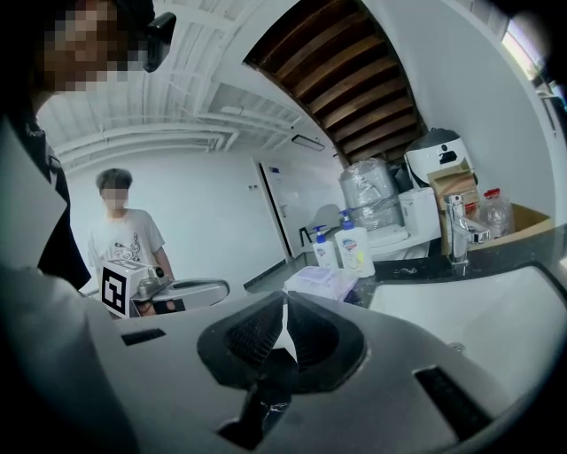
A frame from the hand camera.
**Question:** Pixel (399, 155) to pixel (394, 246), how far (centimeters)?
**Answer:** Around 182.9 centimeters

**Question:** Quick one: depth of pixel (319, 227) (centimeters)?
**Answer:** Around 43.5 centimeters

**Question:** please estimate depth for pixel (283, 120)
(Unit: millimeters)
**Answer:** Around 1871 millimeters

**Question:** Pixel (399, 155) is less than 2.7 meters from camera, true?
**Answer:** Yes

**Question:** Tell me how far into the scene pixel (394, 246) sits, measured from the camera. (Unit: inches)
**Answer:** Around 29.2 inches

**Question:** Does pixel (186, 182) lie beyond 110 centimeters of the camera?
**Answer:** Yes

